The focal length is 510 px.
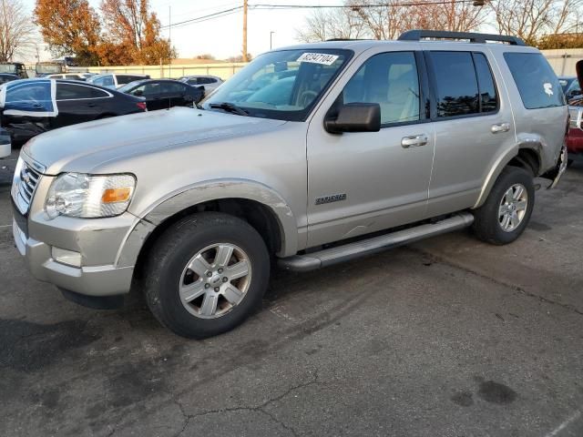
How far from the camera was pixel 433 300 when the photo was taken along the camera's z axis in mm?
3889

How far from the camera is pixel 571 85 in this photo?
13.1 m

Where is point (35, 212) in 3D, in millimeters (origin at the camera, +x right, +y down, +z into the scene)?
(-1450, -34, 2869)

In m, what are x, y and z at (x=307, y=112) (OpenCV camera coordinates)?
(0.11, -0.72, 3.45)

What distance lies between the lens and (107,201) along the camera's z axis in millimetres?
2736

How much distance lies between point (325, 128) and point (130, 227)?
1.46 meters

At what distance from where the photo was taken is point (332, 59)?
3.75m

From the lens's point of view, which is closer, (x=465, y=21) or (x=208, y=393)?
(x=208, y=393)

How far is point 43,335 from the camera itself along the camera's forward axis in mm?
3283

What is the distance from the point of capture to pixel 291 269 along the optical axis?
3.51 m

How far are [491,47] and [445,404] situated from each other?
11.5ft

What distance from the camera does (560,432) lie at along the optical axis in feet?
8.07

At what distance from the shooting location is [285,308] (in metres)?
3.73

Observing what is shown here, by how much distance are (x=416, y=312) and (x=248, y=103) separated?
2.02 metres

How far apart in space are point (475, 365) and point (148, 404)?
1881 millimetres

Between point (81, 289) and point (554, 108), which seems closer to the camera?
point (81, 289)

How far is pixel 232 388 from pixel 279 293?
50.2 inches

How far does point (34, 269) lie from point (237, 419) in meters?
1.48

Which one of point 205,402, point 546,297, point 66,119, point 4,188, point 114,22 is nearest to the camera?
point 205,402

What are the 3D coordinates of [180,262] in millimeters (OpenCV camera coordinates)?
(-649, 259, 2963)

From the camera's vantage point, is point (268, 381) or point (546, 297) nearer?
point (268, 381)

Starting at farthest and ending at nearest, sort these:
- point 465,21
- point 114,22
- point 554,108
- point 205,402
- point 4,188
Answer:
point 114,22, point 465,21, point 4,188, point 554,108, point 205,402

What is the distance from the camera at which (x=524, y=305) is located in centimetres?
384
